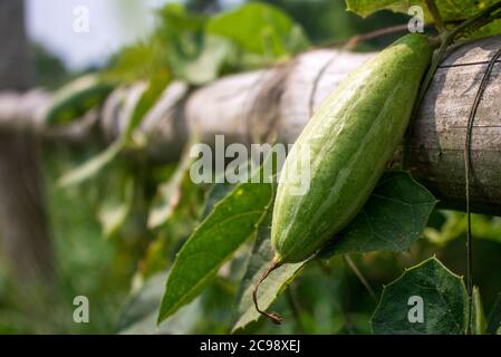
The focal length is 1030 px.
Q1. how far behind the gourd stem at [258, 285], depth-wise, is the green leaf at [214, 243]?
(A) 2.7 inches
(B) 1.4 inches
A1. (A)

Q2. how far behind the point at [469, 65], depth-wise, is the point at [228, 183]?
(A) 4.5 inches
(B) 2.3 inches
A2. (A)

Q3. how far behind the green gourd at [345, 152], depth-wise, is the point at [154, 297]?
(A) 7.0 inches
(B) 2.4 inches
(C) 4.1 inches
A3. (A)

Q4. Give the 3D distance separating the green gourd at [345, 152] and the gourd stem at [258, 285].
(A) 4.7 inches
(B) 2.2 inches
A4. (B)

